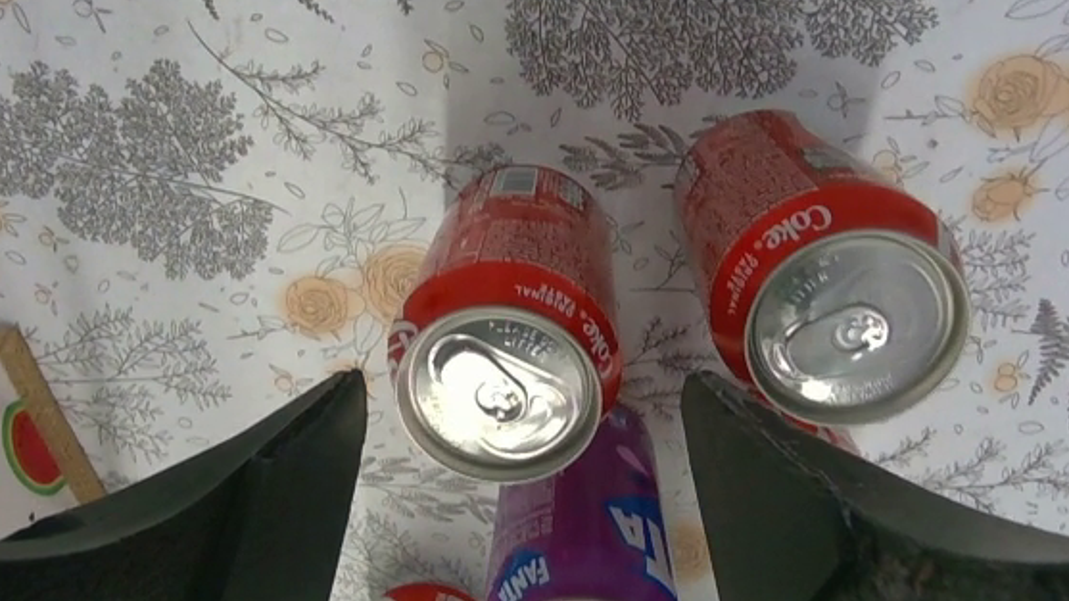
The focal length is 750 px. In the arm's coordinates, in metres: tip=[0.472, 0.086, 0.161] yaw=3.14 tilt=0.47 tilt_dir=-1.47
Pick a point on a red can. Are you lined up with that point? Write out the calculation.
Red can: pixel (503, 342)
Going straight down, the gripper lands at: (537, 246)
Offset right in the image ≈ -0.007 m
Offset up in the image ≈ -0.017 m
Image right, in the arm's axes = (cos(yaw), sin(yaw)) = (cos(3.14), sin(3.14)) = (-1.000, 0.002)
Image up, in the arm's axes = (-sin(yaw), cos(yaw)) = (-0.002, -1.000)
Move = offset right · image right + offset up · image up = -0.007 · (-1.000, 0.002) + (-0.017) · (-0.002, -1.000) = (0.007, 0.017) m
New position = tip + move = (0.472, 0.086) + (0.007, 0.017) = (0.479, 0.103) m
Length of the move = √(0.007² + 0.017²) = 0.018 m
Lined up (within 0.02 m)? 0.018 < 0.02, so yes
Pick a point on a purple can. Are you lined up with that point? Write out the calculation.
Purple can: pixel (588, 582)
Going straight down, the gripper lands at: (537, 246)
Offset right in the image ≈ 0.016 m
Offset up in the image ≈ -0.102 m
Image right, in the arm's axes = (cos(yaw), sin(yaw)) = (cos(3.14), sin(3.14)) = (-1.000, 0.002)
Image up, in the arm's axes = (-sin(yaw), cos(yaw)) = (-0.002, -1.000)
Move = offset right · image right + offset up · image up = 0.016 · (-1.000, 0.002) + (-0.102) · (-0.002, -1.000) = (-0.016, 0.102) m
New position = tip + move = (0.472, 0.086) + (-0.016, 0.102) = (0.456, 0.188) m
Length of the move = √((-0.016)² + 0.102²) = 0.103 m
Lined up (within 0.02 m)? 0.103 ≥ 0.02, so no
